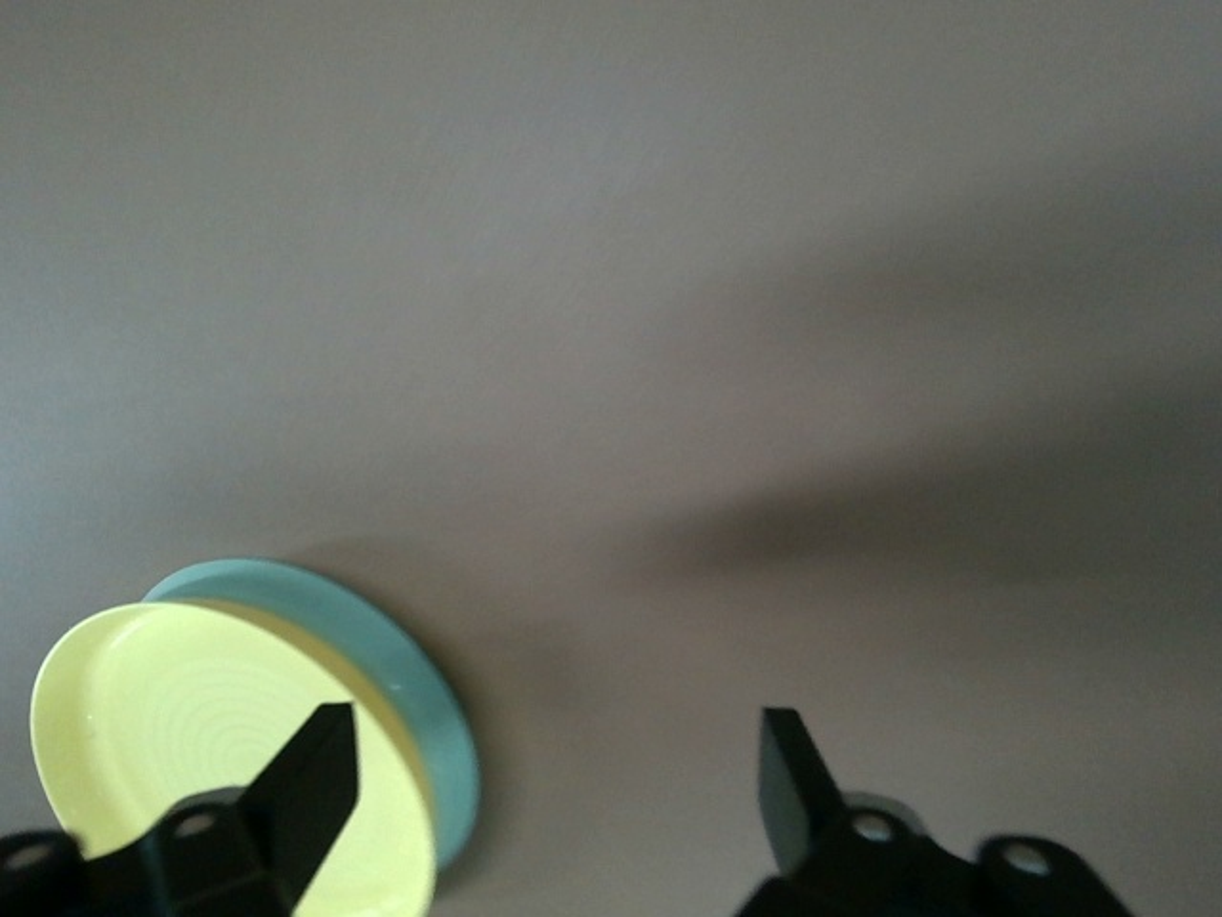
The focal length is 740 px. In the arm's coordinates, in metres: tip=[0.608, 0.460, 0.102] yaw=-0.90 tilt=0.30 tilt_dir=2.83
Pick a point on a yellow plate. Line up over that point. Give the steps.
Yellow plate: pixel (167, 702)
Spot straight below the gripper: (657, 548)
Error right in the picture ≈ -0.211 m
Error up in the picture ≈ -0.083 m
Picture right, in the arm's axes = (cos(yaw), sin(yaw)) = (cos(-0.90), sin(-0.90)) = (0.622, -0.783)
Picture up, in the arm's axes = (-sin(yaw), cos(yaw)) = (0.783, 0.622)
Move = error right * picture right + error up * picture up = -0.211 * (0.622, -0.783) + (-0.083) * (0.783, 0.622) = (-0.196, 0.114) m
Target = tip + move = (0.608, 0.460) + (-0.196, 0.114) = (0.412, 0.574) m
Length of the move = sqrt((-0.196)^2 + 0.114^2) = 0.227 m
Lined up to begin with (within 0.02 m)? 0.227 >= 0.02, so no
